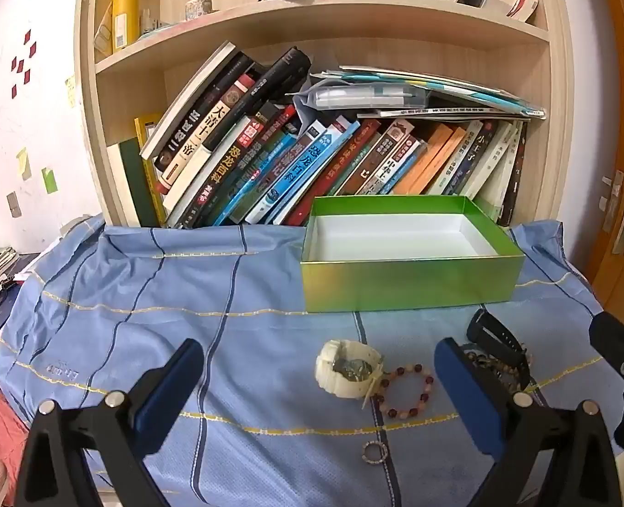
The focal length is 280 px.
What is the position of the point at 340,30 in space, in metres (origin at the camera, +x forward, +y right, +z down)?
(0.410, 0.052, -0.426)

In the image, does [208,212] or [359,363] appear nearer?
[359,363]

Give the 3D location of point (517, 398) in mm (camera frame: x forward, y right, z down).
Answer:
(59, 61, 43)

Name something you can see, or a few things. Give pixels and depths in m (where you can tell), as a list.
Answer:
- red-pink bead bracelet (405, 391)
- leaning books (274, 169): 0.462 m
- blue cloth (135, 317): 0.344 m

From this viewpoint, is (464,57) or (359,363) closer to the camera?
(359,363)

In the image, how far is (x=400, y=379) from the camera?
9.60 inches

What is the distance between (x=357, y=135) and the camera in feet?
1.353

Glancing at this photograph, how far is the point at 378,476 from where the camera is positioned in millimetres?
164

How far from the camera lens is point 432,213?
1.531ft

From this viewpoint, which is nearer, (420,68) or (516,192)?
(516,192)

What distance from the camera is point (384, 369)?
0.257 meters

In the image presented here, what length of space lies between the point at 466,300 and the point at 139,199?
568 millimetres

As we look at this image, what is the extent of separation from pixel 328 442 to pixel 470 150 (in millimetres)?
476

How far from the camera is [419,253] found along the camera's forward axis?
0.432 meters

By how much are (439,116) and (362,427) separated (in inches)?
16.14

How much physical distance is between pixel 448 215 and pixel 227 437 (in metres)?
0.474

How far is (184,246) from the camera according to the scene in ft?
1.558

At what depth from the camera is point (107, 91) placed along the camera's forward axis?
0.346m
